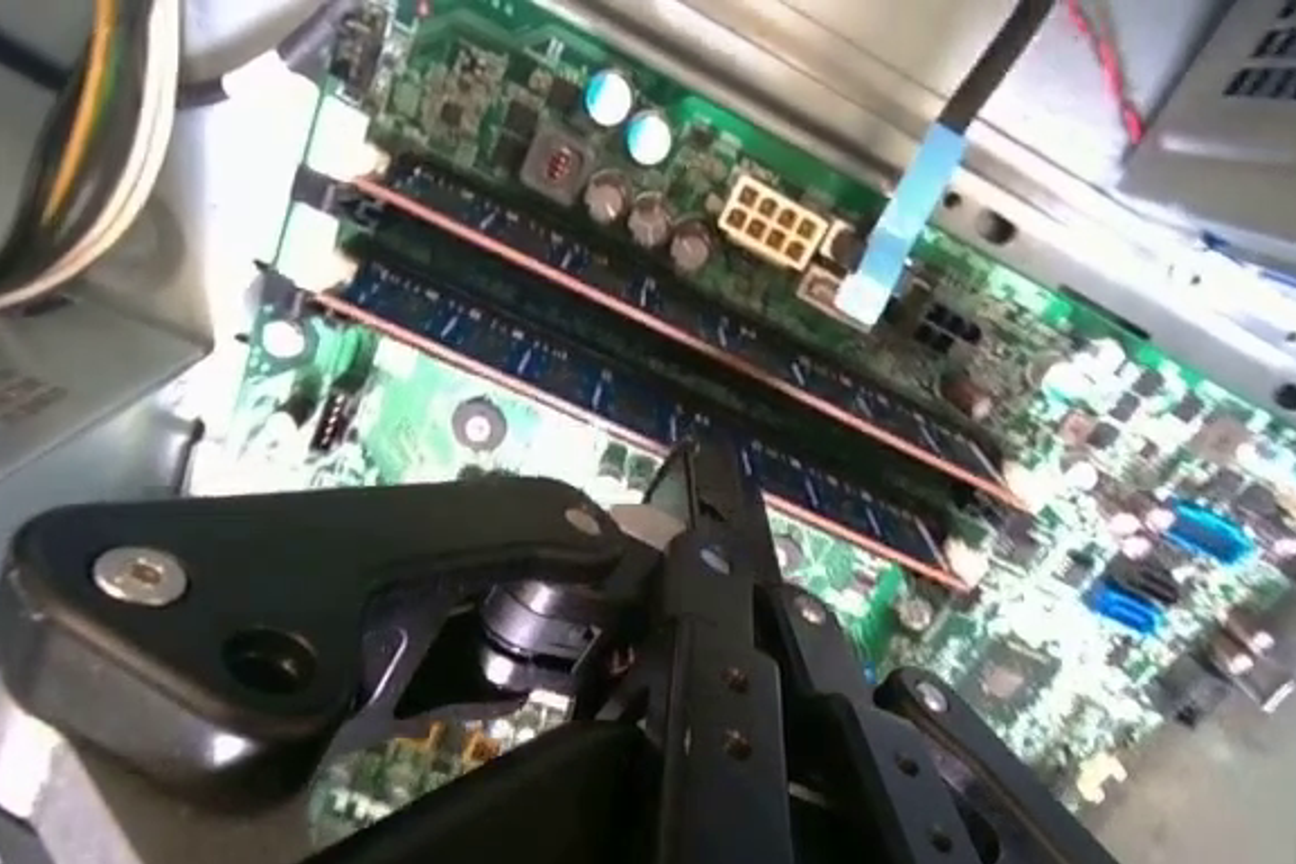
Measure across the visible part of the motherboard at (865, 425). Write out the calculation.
Physical span ≈ 24.3 cm
Edge pixels: (292, 207), (1295, 589)
Span in the image = √((1295 - 292)² + (589 - 207)²) = 1073 px
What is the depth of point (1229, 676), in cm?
22.2
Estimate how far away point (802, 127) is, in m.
0.178
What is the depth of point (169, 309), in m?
0.192
